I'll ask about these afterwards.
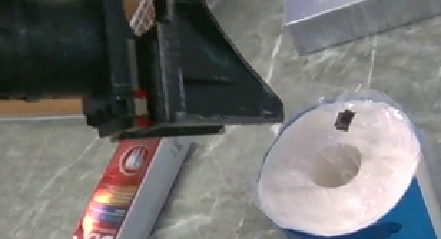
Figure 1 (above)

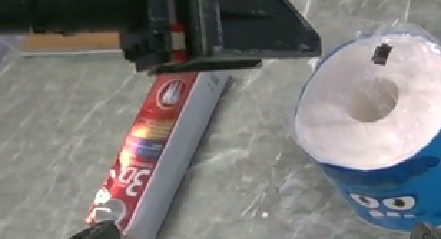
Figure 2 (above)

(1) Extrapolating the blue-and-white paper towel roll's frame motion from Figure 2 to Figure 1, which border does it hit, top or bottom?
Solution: Bottom.
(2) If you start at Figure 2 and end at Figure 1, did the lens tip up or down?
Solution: Up.
